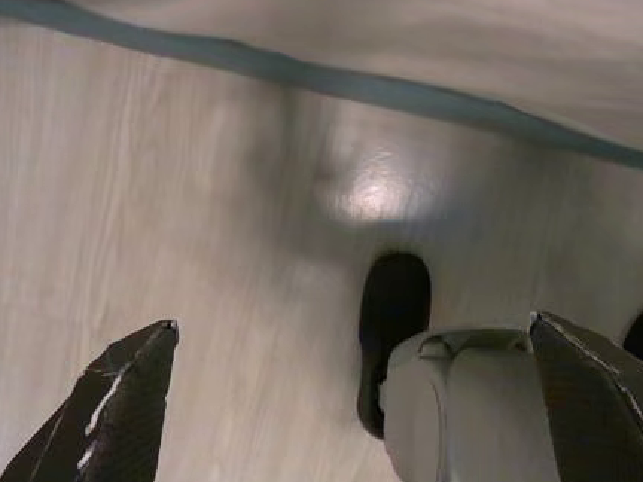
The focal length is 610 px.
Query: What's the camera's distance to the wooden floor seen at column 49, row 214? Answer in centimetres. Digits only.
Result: 61.6
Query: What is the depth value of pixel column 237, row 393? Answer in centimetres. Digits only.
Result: 64.2
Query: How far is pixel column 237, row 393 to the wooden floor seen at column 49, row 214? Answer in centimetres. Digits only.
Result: 26.9
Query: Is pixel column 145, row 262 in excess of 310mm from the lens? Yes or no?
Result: Yes
